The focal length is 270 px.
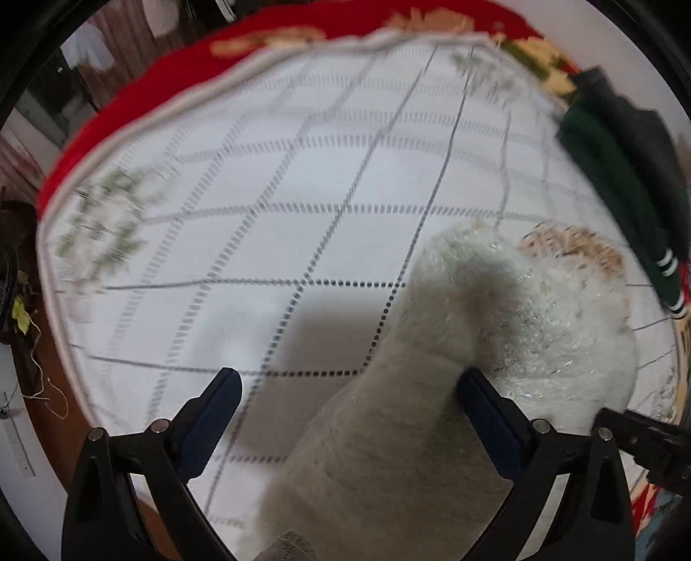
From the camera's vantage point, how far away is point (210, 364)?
0.129 meters

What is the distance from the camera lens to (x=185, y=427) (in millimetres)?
61

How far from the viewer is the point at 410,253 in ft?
0.492

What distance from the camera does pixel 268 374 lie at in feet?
0.435

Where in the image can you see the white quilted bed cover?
(302,173)

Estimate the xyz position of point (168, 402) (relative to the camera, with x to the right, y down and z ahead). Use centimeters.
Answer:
(-10.7, 6.8, 12.4)

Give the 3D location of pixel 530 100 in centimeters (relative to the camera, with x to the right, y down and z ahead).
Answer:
(31.9, -32.7, 27.6)

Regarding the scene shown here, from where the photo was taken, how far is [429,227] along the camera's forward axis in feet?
0.511

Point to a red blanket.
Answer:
(143, 95)

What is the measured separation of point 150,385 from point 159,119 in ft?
0.786

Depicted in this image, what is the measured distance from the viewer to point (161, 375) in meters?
0.126

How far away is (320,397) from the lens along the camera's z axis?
0.435 feet

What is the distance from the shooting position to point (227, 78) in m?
0.194
